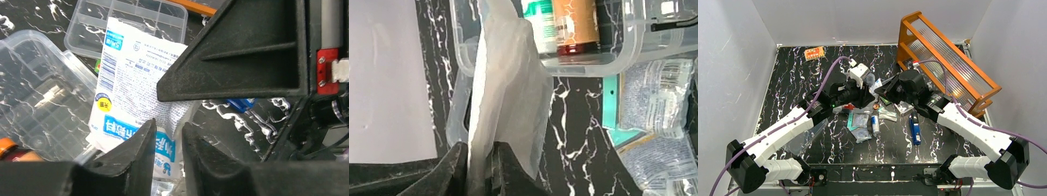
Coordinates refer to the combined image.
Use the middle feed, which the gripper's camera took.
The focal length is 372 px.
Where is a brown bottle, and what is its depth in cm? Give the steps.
Position in the image: (574, 5)
Edge pixels: (552, 5), (595, 1)
Apparent size = √((595 - 552)² + (5 - 1)²) = 43 px
Actual size ≈ 4.1 cm
Distance from the camera = focal length · actual size / apparent size = 372 · 4.1 / 43 = 35.5 cm
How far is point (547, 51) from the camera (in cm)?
39.5
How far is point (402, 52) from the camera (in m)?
0.756
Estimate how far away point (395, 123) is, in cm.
75.4
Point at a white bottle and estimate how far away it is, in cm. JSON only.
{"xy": [539, 5], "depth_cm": 39.0}
